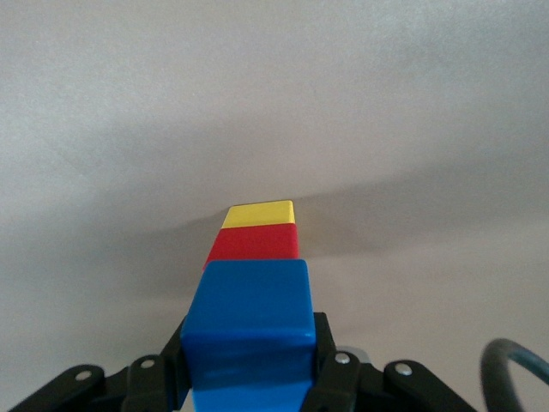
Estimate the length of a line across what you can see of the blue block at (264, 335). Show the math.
Real size ≈ 4.8 cm
Endpoints: (181, 335), (315, 335)
Size in pixels = 315 − 181 = 134 px
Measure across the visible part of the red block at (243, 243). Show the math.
Real size ≈ 4.9 cm
Endpoints: (212, 247), (296, 239)
Size in pixels = √((296 − 212)² + (247 − 239)²) = 84 px
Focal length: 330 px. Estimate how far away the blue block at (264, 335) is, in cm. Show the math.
Depth = focal length × real size / size in pixels = 330 × 4.8 / 134 = 11.8 cm
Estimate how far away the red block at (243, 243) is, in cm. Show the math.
Depth = focal length × real size / size in pixels = 330 × 4.9 / 84 = 19.3 cm
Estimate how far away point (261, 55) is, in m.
0.218
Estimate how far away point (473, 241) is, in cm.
26.3
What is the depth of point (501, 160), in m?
0.238
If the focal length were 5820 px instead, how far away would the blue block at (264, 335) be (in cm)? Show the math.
Depth = focal length × real size / size in pixels = 5820 × 4.8 / 134 = 208.5 cm
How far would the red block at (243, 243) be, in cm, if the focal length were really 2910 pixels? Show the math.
Depth = focal length × real size / size in pixels = 2910 × 4.9 / 84 = 169.8 cm
